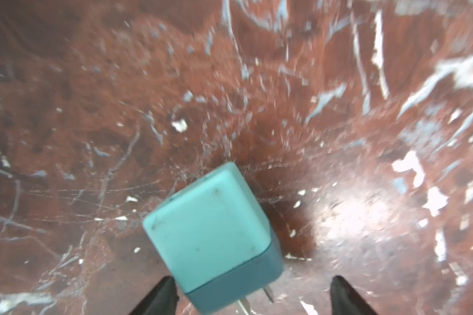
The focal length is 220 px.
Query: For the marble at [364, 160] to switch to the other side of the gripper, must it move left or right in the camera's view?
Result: left
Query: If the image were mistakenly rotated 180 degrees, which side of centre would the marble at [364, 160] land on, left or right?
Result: left
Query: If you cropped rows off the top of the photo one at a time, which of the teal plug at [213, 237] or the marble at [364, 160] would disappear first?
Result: the marble
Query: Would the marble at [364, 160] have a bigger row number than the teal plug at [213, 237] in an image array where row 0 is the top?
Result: no
